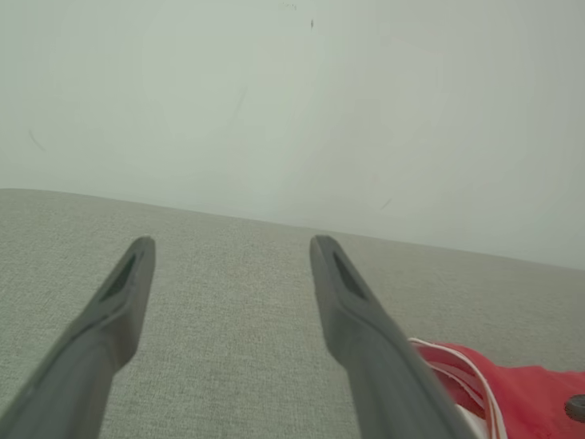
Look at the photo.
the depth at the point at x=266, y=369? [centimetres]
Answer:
25.4 centimetres.
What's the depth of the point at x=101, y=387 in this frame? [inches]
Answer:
2.7 inches.
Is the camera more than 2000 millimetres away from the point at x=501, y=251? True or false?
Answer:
False.
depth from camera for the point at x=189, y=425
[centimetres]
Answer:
20.7 centimetres.
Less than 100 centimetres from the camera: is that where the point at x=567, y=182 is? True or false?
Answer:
True.
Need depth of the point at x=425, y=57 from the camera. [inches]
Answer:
23.3 inches.
